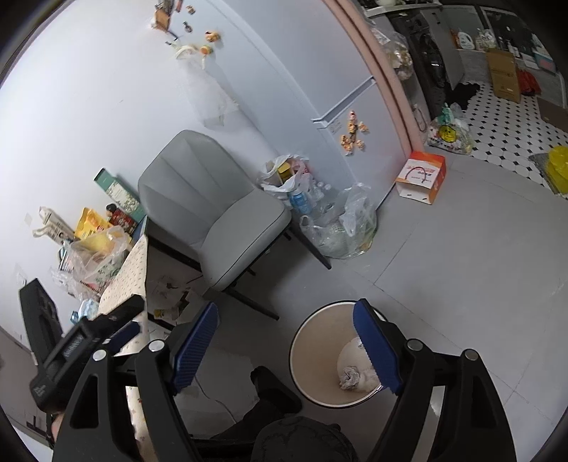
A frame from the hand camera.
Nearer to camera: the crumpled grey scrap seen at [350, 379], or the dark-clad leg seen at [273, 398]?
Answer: The crumpled grey scrap
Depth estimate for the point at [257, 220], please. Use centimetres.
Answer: Approximately 83.6 cm
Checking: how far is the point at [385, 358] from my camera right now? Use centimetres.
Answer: Approximately 6.7 cm
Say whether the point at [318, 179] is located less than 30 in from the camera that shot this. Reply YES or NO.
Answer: NO
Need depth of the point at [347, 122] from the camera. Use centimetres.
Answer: Approximately 75.7 cm
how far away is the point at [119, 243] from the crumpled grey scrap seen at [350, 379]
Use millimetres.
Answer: Approximately 848 mm
